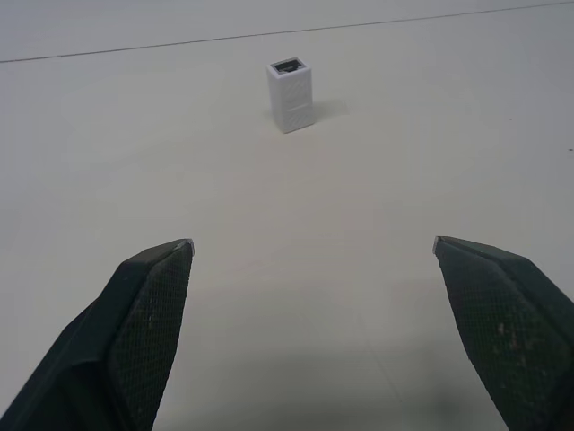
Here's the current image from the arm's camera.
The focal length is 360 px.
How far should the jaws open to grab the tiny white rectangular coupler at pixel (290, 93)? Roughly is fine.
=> 2 cm wide.
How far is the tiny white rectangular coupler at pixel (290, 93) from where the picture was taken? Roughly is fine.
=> That's 19 cm.
